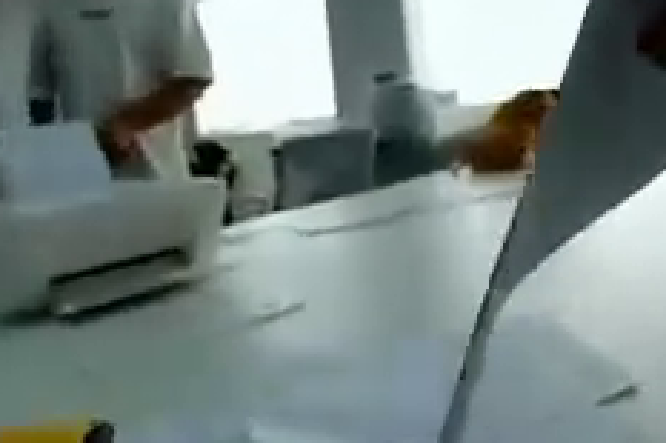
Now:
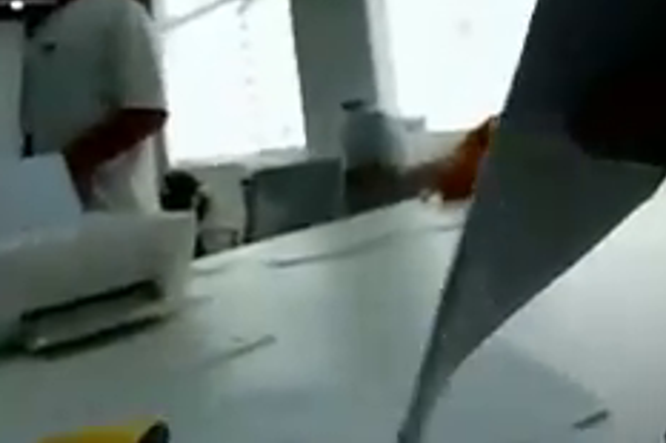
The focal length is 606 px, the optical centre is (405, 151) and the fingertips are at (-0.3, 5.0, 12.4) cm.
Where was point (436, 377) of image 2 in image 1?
[478, 336]
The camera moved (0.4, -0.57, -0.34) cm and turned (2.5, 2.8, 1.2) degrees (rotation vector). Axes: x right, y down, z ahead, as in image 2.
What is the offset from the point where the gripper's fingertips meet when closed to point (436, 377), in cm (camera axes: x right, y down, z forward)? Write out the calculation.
In image 1: (478, 336)
Lens distortion: too large to triangulate
Estimated depth ~ 13.9 cm
Right of the camera ~ 0.7 cm
Down from the camera ~ 5.5 cm
Offset = (right, down, depth) - fingertips = (0.7, 5.5, 13.9) - (-0.3, 5.0, 12.4) = (1.0, 0.5, 1.5) cm
Would the fingertips close on that exact spot? maybe
